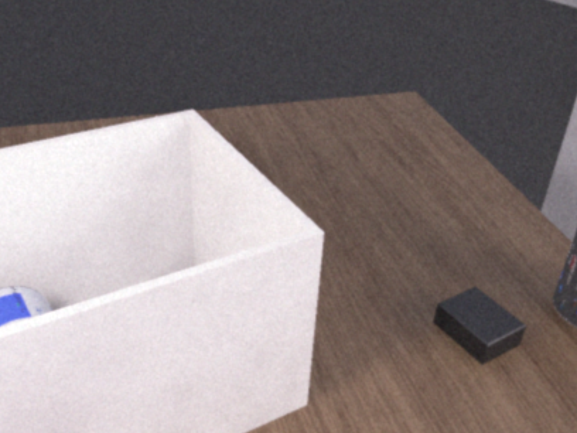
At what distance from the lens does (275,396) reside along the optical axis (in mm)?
533

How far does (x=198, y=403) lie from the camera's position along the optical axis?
0.489m

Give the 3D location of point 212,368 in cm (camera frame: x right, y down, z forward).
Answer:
(-5.1, 10.3, 47.7)

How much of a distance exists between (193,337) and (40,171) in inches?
7.84

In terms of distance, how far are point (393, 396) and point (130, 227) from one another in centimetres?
26.9

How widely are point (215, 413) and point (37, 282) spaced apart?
20.6 cm

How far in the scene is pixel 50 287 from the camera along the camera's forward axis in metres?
0.612

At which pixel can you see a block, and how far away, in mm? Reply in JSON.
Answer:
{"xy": [478, 324], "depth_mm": 612}

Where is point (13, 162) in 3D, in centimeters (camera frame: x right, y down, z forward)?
(-20.6, -4.1, 53.7)

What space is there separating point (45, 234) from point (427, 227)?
0.402m

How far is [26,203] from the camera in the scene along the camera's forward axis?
0.559 metres

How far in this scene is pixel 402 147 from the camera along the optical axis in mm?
925

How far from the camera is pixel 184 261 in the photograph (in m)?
0.678

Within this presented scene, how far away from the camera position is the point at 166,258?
664 millimetres

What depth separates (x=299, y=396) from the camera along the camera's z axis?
21.66 inches
